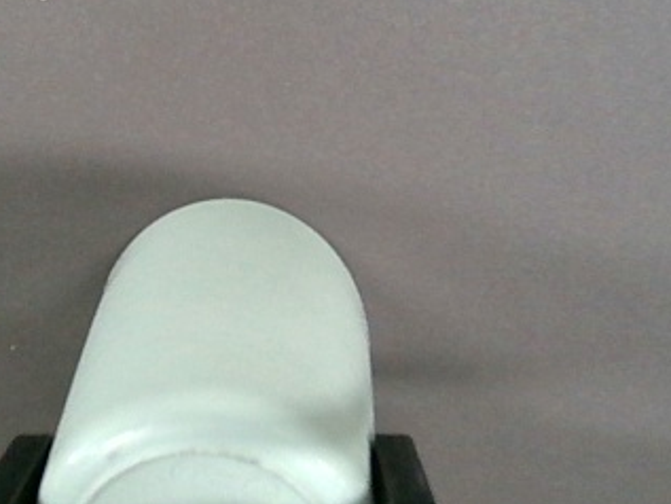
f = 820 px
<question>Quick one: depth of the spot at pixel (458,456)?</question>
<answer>22 cm</answer>
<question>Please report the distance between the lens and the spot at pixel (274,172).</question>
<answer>20 cm</answer>
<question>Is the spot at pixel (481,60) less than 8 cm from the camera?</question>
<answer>nope</answer>
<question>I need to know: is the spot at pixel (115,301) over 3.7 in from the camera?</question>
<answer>yep</answer>
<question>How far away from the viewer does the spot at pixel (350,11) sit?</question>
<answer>19 cm</answer>
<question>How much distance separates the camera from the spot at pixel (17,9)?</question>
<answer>18 cm</answer>
